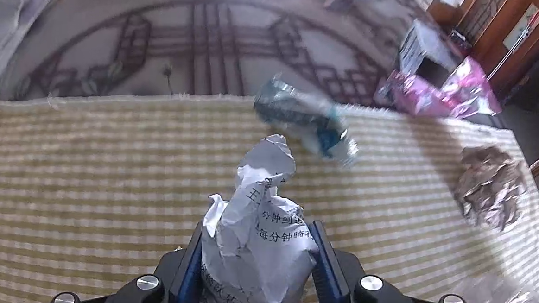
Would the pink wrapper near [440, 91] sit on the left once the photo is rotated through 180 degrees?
yes
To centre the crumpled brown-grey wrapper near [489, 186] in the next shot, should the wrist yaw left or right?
right
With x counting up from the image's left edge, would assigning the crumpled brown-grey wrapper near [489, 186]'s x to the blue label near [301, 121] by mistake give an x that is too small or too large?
too large
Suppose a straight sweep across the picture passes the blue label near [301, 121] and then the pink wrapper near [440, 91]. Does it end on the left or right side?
right
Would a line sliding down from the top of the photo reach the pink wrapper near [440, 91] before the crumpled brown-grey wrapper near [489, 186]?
yes
